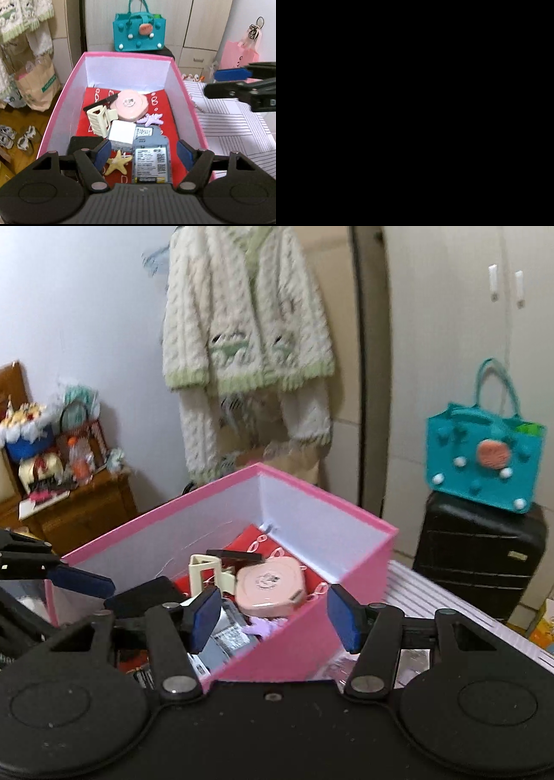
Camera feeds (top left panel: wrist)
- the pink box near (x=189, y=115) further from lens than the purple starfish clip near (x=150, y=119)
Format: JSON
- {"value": false}
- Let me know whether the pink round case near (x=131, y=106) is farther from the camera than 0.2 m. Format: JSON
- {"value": true}
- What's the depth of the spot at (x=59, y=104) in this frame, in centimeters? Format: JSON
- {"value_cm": 20.7}
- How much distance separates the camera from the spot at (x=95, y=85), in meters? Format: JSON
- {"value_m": 0.370}
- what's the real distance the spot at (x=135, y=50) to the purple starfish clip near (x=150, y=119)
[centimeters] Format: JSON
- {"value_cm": 66.8}
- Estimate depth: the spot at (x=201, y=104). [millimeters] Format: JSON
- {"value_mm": 392}
